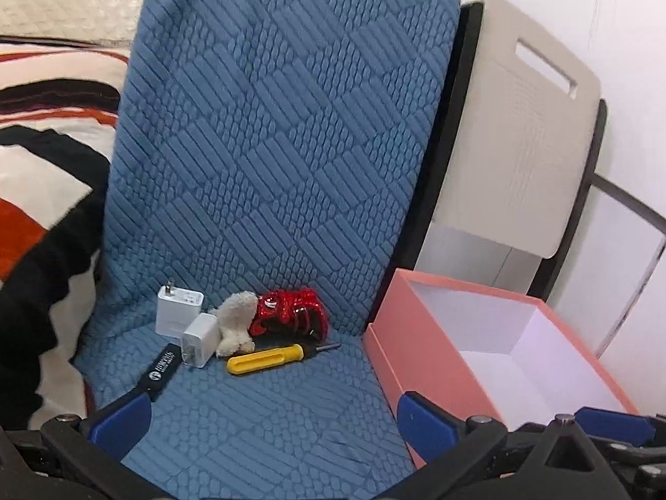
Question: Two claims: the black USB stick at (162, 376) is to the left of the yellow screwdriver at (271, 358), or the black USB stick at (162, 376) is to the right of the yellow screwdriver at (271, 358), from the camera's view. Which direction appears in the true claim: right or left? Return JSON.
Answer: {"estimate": "left"}

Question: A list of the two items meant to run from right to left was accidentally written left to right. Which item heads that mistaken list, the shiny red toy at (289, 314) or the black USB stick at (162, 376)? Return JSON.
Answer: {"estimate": "the black USB stick"}

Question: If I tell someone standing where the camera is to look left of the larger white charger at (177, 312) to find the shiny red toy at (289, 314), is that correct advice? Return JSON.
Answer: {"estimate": "no"}

